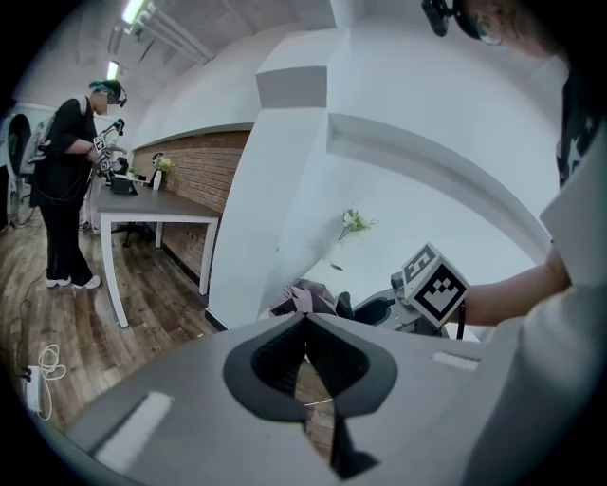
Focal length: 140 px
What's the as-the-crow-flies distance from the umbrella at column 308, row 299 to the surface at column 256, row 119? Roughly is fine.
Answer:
About 107 cm
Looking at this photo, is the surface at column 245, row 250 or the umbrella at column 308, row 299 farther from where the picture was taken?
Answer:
The surface at column 245, row 250
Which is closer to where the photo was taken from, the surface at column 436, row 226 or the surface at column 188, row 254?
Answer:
The surface at column 436, row 226
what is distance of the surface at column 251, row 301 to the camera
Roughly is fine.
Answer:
About 73 cm
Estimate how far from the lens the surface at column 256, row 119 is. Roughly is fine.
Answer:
About 73 cm
